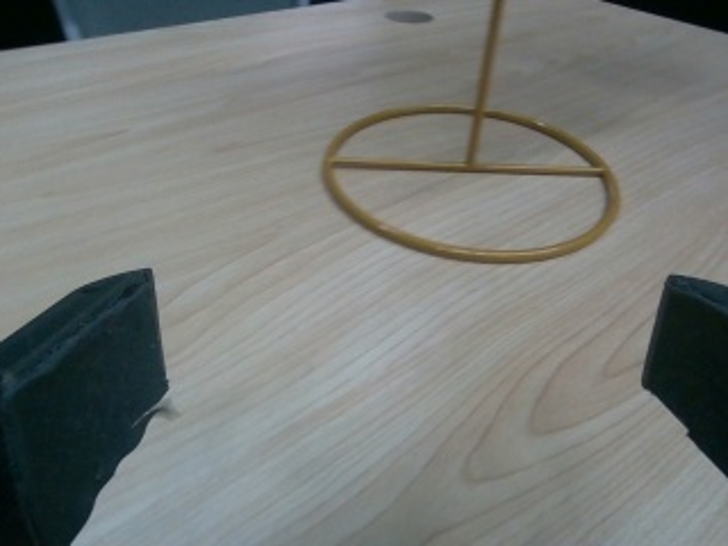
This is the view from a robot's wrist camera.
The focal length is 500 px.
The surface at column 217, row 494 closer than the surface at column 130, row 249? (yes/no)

Yes

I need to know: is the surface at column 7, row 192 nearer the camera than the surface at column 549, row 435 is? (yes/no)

No

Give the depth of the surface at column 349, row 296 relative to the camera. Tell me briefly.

Depth: 20.0 cm.

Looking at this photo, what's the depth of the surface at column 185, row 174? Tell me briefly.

Approximately 26.6 cm.

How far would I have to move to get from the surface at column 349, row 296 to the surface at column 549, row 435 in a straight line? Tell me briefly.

Somewhere around 8.9 cm.

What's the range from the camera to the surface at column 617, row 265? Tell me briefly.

Roughly 22.1 cm from the viewpoint.

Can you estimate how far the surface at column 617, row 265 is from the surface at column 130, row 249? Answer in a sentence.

That's roughly 21.7 cm.

